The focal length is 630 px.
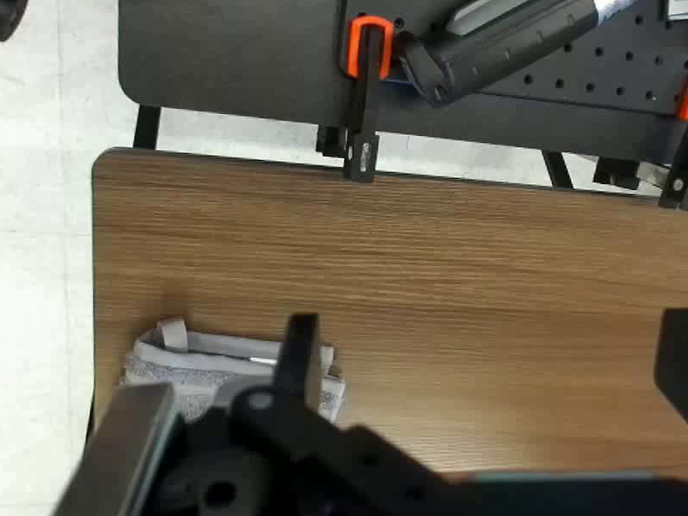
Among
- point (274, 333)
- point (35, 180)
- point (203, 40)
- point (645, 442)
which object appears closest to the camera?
point (203, 40)

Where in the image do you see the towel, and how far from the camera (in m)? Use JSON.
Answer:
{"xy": [193, 386], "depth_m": 0.498}

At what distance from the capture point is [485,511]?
0.252 ft

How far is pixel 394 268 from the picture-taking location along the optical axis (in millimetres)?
509

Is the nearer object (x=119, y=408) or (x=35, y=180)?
(x=119, y=408)

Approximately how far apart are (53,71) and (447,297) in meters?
0.87

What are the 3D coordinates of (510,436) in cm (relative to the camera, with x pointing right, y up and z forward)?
(16.0, -17.2, 59.1)

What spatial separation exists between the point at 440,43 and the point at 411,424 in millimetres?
332

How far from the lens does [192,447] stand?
4.41 inches

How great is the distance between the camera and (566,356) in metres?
0.56

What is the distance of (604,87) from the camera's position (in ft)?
1.51

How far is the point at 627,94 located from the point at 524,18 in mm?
118

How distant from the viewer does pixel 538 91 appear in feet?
1.50

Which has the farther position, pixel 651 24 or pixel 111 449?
pixel 651 24

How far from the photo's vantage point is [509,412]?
0.58 metres

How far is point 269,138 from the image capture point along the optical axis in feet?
3.47

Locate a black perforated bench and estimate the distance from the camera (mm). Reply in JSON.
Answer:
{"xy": [233, 44], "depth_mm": 433}

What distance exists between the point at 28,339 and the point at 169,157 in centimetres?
96.4

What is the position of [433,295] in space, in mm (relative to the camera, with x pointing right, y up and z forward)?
(76, -32, 523)
